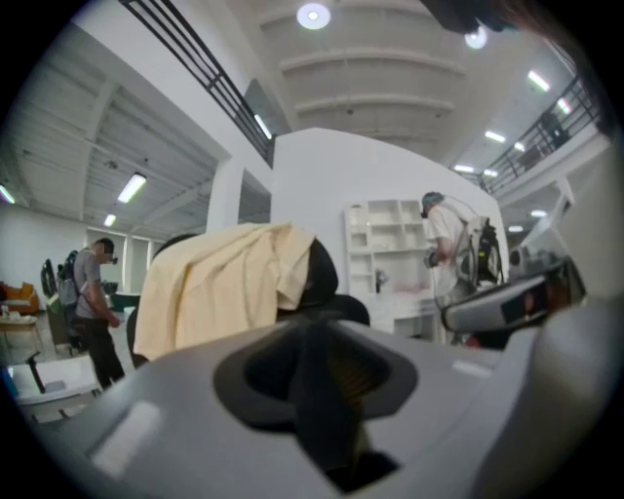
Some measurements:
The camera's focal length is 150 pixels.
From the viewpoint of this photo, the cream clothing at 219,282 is 18 cm away.
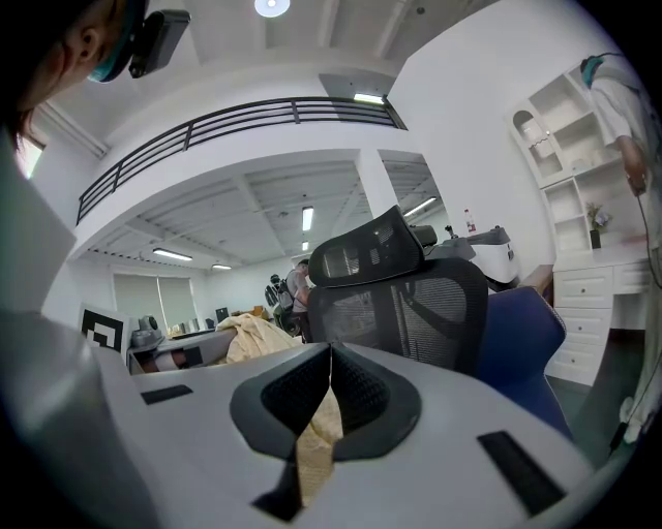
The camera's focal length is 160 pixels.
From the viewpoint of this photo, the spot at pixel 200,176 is 118 cm away.
